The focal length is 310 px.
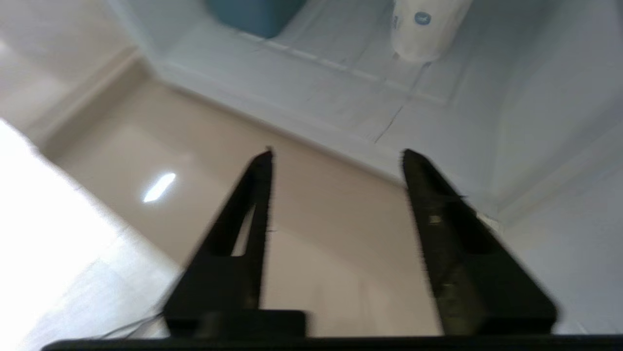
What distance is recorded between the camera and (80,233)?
31.6cm

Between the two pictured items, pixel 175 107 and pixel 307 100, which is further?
pixel 175 107

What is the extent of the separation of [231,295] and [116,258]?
0.930 ft

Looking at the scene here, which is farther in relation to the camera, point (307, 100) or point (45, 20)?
point (45, 20)

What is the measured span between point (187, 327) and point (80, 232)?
0.32 metres

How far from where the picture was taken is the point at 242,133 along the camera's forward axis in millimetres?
343

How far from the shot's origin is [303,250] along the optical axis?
28.1 centimetres

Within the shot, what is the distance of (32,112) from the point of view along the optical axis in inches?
15.47

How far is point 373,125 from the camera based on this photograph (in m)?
0.27

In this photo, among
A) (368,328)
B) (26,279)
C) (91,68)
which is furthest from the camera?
(91,68)

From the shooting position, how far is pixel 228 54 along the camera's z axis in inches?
12.74

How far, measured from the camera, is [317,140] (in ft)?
0.98

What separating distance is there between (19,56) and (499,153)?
0.61 meters

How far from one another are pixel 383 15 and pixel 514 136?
18.0 centimetres

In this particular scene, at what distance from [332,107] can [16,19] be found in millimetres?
545

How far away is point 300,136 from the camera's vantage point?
30.6cm

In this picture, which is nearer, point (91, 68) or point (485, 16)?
point (485, 16)

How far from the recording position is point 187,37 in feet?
1.05

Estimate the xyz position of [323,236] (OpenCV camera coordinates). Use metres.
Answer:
(0.010, 0.054, 0.284)

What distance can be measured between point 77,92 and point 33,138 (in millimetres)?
74

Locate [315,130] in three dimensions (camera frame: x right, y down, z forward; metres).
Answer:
(0.002, -0.040, 0.288)

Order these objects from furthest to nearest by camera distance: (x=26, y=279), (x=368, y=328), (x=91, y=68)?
(x=91, y=68), (x=26, y=279), (x=368, y=328)

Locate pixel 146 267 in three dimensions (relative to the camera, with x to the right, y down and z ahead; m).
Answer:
(-0.152, 0.084, 0.291)
